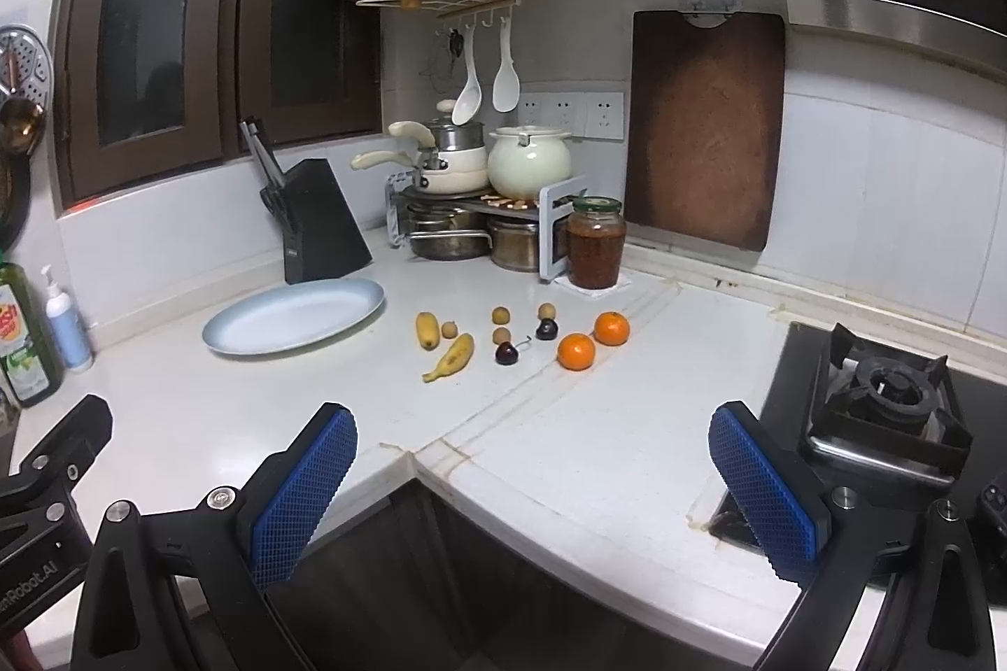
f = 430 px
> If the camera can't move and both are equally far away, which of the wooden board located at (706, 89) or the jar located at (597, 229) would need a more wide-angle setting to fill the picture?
the wooden board
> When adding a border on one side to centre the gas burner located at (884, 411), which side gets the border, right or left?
right
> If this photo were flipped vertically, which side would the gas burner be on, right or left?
right
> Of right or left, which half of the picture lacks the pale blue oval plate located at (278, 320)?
right
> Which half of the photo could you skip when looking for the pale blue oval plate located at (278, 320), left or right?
right
